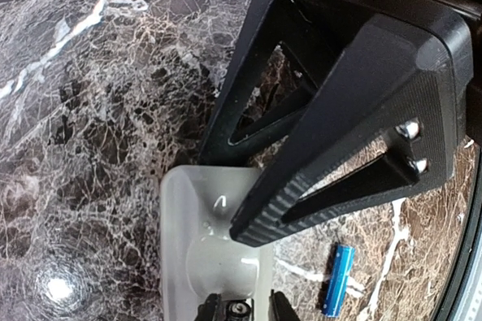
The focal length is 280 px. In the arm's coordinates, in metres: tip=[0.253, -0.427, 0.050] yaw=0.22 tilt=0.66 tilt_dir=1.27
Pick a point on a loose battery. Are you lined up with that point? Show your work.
Loose battery: at (339, 279)
Going straight down, the gripper lands at: (241, 299)
Error right in the picture ≈ 0.066 m
Error up in the picture ≈ -0.009 m (as if seen from straight overhead; perspective puts the point's pixel above the landing spot)
Picture right, in the arm's axes = (cos(yaw), sin(yaw)) = (cos(0.22), sin(0.22)) = (0.976, 0.218)
Picture up, in the arm's axes = (-sin(yaw), cos(yaw)) = (-0.218, 0.976)
Move = error right × picture right + error up × picture up = 0.066 × (0.976, 0.218) + (-0.009) × (-0.218, 0.976) = (0.066, 0.006) m
New position = tip + move = (0.253, -0.427) + (0.066, 0.006) = (0.319, -0.421) m
Length of the move = √(0.066² + 0.006²) = 0.066 m
Lined up (within 0.02 m)? 0.066 ≥ 0.02, so no
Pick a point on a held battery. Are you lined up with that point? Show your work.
Held battery: at (238, 314)
Going straight down, the gripper lands at: (241, 299)
Error right in the picture ≈ -0.001 m
Error up in the picture ≈ -0.006 m
Picture right, in the arm's axes = (cos(yaw), sin(yaw)) = (cos(0.22), sin(0.22)) = (0.976, 0.218)
Picture up, in the arm's axes = (-sin(yaw), cos(yaw)) = (-0.218, 0.976)
Move = error right × picture right + error up × picture up = -0.001 × (0.976, 0.218) + (-0.006) × (-0.218, 0.976) = (0.000, -0.006) m
New position = tip + move = (0.253, -0.427) + (0.000, -0.006) = (0.253, -0.433) m
Length of the move = √(0.000² + (-0.006)²) = 0.006 m
Lined up (within 0.02 m)? 0.006 < 0.02, so yes
